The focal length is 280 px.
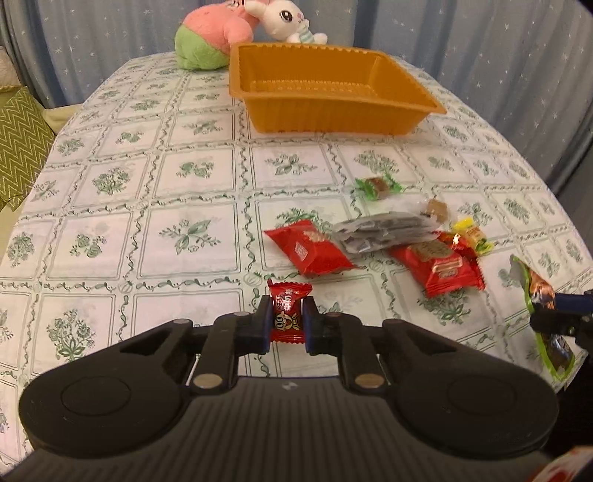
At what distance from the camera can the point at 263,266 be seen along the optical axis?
211mm

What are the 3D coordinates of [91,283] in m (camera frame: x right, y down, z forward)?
(-0.164, 0.040, 0.184)

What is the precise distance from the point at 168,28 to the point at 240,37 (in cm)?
53.7

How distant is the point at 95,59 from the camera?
712 mm

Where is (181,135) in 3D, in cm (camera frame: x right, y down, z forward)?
(-13.5, -12.4, 31.2)

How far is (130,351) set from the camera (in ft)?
0.234

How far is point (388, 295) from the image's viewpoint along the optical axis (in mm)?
203

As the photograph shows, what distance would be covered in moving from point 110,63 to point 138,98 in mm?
694

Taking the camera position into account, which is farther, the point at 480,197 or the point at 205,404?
the point at 480,197

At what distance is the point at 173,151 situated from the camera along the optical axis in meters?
0.292

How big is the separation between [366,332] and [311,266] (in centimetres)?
9.9

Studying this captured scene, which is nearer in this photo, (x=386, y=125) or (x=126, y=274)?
(x=126, y=274)

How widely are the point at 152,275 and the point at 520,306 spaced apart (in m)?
0.340

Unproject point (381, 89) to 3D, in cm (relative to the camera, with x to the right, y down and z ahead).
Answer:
(15.8, -25.1, 41.1)

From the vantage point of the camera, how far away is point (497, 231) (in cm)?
25.5

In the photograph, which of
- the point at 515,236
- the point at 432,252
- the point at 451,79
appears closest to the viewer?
the point at 432,252

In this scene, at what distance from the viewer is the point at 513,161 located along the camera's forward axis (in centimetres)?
36.5

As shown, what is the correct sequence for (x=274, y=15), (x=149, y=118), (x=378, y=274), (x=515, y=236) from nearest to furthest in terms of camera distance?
(x=378, y=274)
(x=515, y=236)
(x=149, y=118)
(x=274, y=15)

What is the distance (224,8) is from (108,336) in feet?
1.820

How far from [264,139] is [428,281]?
238 millimetres

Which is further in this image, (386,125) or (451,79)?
(451,79)

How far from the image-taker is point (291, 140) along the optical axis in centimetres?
31.7

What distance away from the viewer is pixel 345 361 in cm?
7.0
